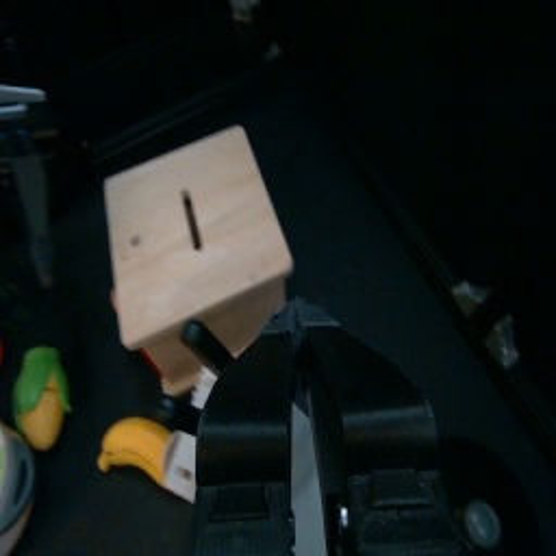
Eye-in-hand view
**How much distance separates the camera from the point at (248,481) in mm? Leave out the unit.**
71

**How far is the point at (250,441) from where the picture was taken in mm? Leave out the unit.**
71

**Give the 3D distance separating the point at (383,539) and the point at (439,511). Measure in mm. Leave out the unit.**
13

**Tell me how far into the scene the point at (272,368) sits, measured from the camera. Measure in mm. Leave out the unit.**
91

